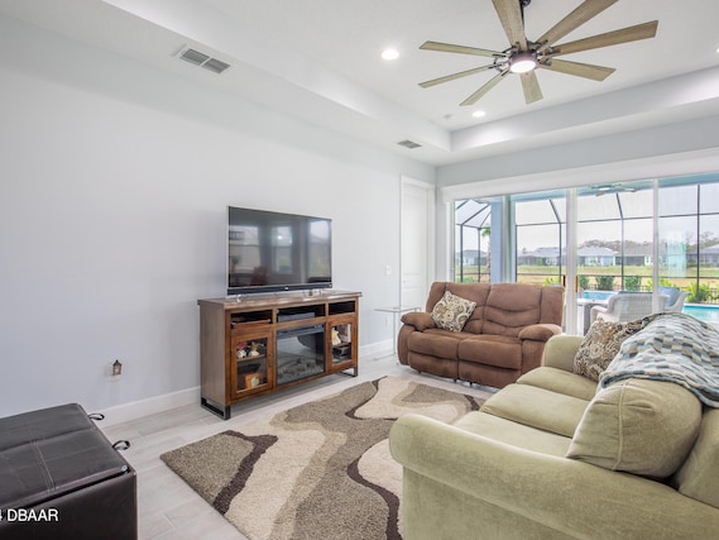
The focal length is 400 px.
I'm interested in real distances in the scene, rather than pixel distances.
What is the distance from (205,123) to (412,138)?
2.43m

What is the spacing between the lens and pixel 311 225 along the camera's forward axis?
394 cm

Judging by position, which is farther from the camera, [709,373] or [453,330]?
[453,330]

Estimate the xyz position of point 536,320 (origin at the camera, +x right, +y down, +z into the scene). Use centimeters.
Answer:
(178, 51, 399)

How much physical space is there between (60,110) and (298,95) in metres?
1.80

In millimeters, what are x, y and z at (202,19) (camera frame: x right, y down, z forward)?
(-1090, -1740, 2751)

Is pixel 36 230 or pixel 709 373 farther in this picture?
pixel 36 230

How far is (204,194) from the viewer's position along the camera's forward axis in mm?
3418

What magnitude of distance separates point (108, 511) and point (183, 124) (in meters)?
2.83

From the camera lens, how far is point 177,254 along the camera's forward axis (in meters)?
3.24

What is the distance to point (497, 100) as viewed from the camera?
433 centimetres

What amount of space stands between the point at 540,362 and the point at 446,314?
1.16 metres

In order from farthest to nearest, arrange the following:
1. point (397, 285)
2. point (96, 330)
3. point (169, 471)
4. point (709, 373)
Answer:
point (397, 285)
point (96, 330)
point (169, 471)
point (709, 373)

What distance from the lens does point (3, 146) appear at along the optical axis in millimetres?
2478

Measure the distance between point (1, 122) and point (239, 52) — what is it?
5.21ft

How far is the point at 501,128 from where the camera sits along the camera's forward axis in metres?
4.92

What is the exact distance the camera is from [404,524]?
1.43 meters

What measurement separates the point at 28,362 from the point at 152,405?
878 mm

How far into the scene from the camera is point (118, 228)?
115 inches

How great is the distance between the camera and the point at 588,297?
5.05 meters

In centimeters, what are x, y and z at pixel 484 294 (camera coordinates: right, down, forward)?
(141, 27, 445)

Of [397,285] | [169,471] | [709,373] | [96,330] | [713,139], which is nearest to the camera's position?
[709,373]

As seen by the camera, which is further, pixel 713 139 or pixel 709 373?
pixel 713 139
